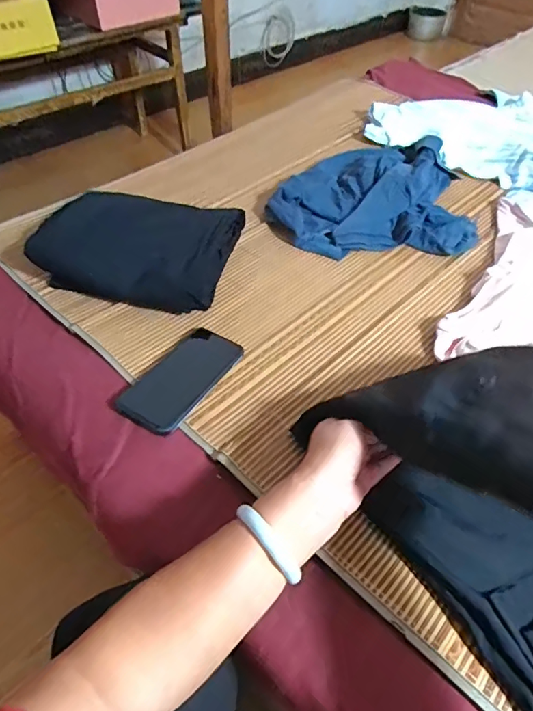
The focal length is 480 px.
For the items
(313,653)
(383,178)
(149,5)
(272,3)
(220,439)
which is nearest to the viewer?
(313,653)

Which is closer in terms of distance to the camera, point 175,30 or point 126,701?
point 126,701

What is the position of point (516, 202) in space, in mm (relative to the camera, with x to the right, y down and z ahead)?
(440, -268, 834)

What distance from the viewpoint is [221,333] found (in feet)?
2.074

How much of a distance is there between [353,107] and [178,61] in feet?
2.261

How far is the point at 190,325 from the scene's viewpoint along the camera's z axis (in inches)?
24.98

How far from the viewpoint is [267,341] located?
63.1 cm

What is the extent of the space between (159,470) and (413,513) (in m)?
0.260

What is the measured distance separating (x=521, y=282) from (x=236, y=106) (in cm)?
163.7

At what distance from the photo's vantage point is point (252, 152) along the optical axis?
3.089 feet

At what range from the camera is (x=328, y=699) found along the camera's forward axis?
0.395 m

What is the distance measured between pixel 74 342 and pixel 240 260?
0.904 ft

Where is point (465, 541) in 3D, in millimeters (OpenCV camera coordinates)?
(187, 175, 447)

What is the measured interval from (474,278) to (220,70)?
1.057 meters

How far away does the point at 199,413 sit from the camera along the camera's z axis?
54.6 centimetres

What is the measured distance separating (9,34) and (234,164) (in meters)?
0.652

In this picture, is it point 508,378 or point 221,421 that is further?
point 221,421

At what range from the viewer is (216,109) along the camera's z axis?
146.1 cm

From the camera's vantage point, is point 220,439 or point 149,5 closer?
point 220,439

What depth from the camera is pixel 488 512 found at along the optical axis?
473mm

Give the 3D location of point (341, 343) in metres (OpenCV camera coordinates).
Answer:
(0.100, -0.016, 0.635)

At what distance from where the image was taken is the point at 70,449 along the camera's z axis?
537mm

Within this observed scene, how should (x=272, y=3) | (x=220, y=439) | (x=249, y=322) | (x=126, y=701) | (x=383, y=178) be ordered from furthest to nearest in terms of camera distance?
(x=272, y=3) → (x=383, y=178) → (x=249, y=322) → (x=220, y=439) → (x=126, y=701)
